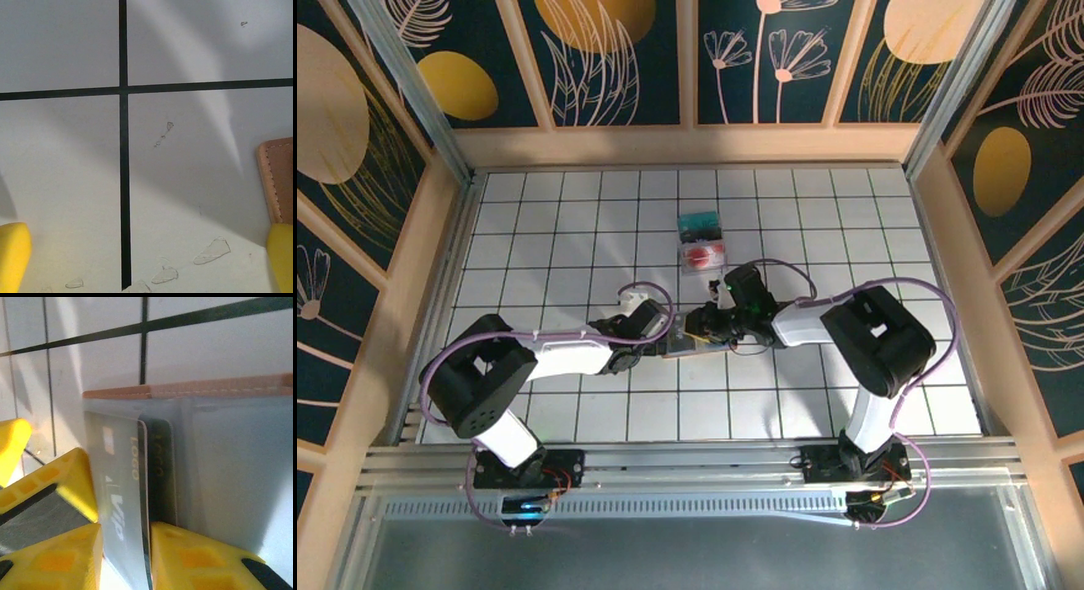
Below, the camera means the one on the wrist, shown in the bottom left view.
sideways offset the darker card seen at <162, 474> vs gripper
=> right by 0.5 inches
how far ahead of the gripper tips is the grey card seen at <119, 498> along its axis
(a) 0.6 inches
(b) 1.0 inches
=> a
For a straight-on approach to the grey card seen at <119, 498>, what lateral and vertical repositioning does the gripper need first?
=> left by 0.1 inches; up by 0.2 inches
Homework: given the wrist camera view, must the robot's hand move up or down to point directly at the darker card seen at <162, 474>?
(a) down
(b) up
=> b
